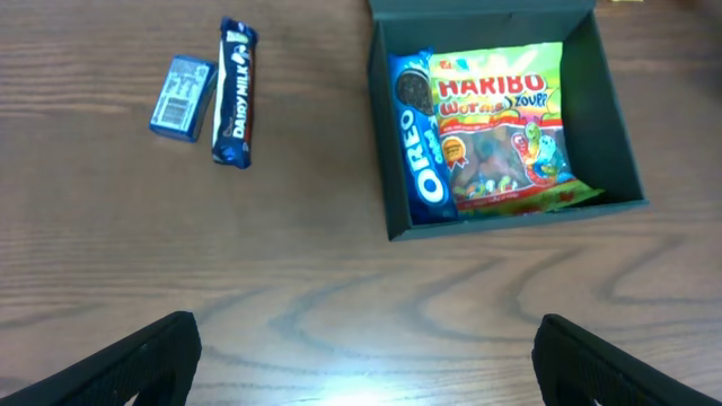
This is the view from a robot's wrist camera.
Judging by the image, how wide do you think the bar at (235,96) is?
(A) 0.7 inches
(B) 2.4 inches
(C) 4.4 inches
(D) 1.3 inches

D

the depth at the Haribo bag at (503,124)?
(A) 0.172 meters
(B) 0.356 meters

B

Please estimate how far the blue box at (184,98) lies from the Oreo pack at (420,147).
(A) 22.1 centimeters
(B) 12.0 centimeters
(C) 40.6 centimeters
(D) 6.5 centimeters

A

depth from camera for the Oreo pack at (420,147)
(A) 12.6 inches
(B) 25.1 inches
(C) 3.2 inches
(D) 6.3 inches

A

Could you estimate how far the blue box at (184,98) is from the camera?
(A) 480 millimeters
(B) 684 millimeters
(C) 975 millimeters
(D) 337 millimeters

D

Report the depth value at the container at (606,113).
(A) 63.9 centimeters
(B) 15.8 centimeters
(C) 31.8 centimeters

C

